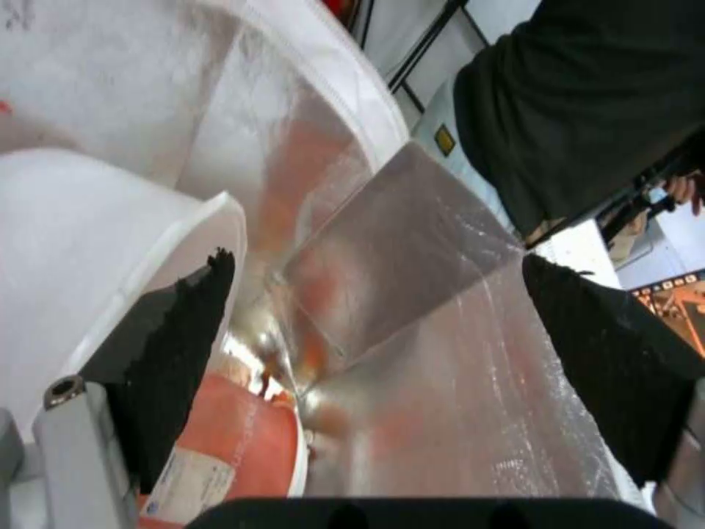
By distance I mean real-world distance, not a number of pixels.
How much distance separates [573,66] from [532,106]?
0.259 feet

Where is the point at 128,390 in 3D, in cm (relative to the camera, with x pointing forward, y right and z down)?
(6.7, -4.3, 1.8)

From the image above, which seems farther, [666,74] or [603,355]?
[666,74]

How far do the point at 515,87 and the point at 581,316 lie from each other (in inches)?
26.79

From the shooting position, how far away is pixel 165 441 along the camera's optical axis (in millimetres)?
83

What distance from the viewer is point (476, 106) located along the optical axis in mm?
723

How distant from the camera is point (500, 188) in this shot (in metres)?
0.747

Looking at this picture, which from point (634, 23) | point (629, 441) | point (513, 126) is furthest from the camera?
point (513, 126)

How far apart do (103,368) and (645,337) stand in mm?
116

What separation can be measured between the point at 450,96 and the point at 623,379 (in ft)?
2.500

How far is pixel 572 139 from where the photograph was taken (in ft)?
2.148

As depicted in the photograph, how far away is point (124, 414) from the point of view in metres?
0.069

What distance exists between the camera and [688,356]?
7.5 centimetres

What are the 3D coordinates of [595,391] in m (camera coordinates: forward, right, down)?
(0.092, 0.063, 0.026)

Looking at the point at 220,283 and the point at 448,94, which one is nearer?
the point at 220,283

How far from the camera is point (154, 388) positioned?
77 millimetres

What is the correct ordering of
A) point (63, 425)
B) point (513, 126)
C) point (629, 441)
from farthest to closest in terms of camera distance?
point (513, 126)
point (629, 441)
point (63, 425)

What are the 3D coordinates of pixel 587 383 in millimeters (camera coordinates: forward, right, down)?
(95, 63, 24)

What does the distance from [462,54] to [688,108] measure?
6.087ft

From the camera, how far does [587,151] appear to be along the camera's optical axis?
655 mm

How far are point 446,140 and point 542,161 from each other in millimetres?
192

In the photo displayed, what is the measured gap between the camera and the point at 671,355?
0.246 feet

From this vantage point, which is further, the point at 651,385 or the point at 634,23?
the point at 634,23
